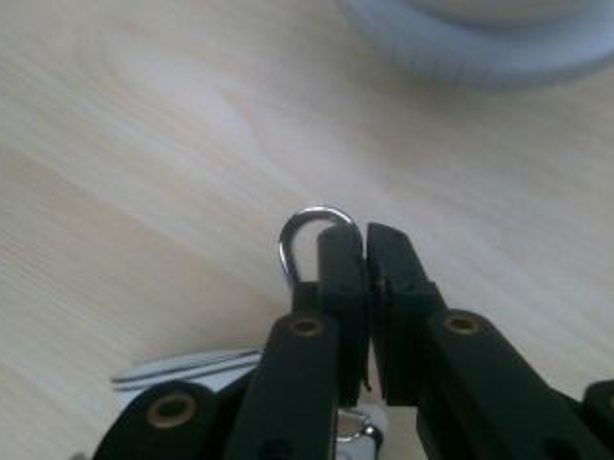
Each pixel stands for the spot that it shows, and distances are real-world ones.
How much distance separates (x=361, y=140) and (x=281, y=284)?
6.9 cm

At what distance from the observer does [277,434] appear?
1.94 inches

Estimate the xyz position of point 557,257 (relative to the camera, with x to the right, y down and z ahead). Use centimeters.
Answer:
(9.8, 1.1, 16.0)

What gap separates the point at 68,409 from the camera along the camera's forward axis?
17.3 centimetres

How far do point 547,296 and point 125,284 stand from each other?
6.74 inches

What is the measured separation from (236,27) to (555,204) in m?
0.16

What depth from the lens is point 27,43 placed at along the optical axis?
0.676 ft

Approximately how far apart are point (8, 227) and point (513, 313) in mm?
218

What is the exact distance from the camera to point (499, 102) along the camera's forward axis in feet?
0.57

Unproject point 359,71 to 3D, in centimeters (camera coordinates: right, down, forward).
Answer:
(2.3, -7.0, 18.3)

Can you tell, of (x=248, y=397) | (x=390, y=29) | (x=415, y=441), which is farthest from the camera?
(x=390, y=29)

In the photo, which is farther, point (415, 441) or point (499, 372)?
point (415, 441)

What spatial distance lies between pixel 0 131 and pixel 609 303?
273mm

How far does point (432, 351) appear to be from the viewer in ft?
0.22

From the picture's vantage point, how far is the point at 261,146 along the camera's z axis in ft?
0.60

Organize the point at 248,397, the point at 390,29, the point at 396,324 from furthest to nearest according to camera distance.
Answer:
the point at 390,29
the point at 396,324
the point at 248,397

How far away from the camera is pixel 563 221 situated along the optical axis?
16.2 centimetres

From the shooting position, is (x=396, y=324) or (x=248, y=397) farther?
(x=396, y=324)

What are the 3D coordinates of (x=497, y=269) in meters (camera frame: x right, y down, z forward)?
(0.075, 0.015, 0.162)

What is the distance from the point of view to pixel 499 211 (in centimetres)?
16.5

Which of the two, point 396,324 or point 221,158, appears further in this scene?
point 221,158

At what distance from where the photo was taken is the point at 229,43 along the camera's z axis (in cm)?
19.3

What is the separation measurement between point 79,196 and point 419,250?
0.15 metres
